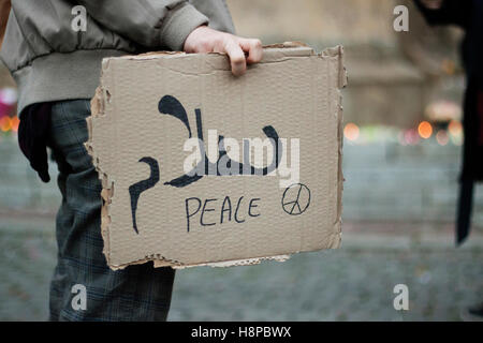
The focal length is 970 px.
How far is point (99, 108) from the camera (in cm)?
143.7
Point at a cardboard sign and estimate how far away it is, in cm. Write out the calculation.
Location: (219, 157)
Edge pixels: (99, 174), (341, 137)
Size in the image = sqrt((341 - 99)^2 + (174 - 137)^2) = 245 px
Actual size: about 37.4 cm
Depth = focal length * actual size / size in the image = 970 * 37.4 / 245 = 148.1 cm
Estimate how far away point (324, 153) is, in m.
1.548
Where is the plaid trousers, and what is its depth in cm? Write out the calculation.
Location: (87, 239)
Edge pixels: (53, 106), (117, 318)
Size in the image = sqrt((117 - 53)^2 + (318 - 106)^2) = 221 px
Actual size: about 36.7 cm
Depth = focal length * actual size / size in the image = 970 * 36.7 / 221 = 161.1 cm
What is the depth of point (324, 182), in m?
1.553
